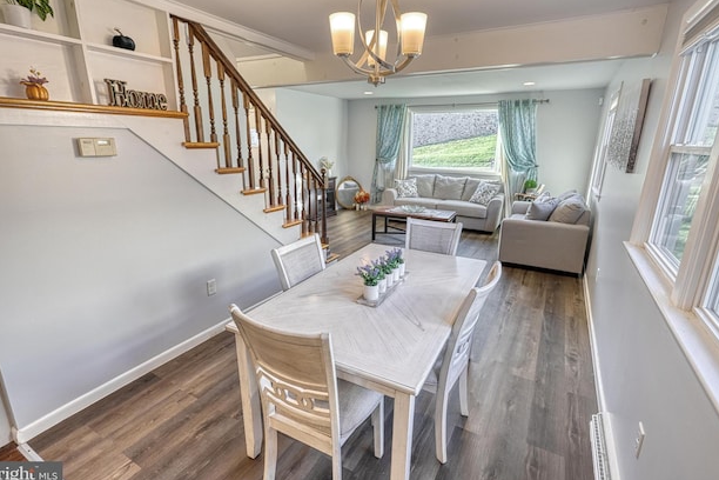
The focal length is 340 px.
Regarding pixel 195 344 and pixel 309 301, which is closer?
pixel 309 301

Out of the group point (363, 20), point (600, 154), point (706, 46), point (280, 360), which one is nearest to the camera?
point (280, 360)

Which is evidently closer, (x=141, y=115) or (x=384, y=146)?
(x=141, y=115)

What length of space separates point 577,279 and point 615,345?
2.28m

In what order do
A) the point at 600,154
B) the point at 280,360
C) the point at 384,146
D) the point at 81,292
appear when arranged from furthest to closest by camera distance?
1. the point at 384,146
2. the point at 600,154
3. the point at 81,292
4. the point at 280,360

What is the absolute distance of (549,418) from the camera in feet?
6.36

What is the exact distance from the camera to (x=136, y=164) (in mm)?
2022

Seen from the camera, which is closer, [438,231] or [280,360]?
[280,360]

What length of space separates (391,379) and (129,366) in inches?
73.5

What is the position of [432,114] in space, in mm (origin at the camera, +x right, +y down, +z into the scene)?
(1502, -2564, 7043)

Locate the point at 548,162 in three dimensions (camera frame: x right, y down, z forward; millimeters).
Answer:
(3392, -1386, 6211)

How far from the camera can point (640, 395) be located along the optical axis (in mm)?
1378

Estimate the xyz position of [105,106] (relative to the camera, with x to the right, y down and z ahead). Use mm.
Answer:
(-1349, -707, 1811)

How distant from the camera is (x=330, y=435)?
1284 millimetres

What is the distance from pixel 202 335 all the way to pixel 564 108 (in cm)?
644

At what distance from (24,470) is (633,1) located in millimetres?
4244

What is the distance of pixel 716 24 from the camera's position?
1.35m

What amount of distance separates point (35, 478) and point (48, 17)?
2273 millimetres

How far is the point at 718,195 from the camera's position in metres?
1.14

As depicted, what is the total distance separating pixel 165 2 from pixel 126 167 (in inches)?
45.6

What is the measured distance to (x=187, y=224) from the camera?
7.72ft

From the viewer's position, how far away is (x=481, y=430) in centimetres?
186

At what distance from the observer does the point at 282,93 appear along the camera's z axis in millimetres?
5708
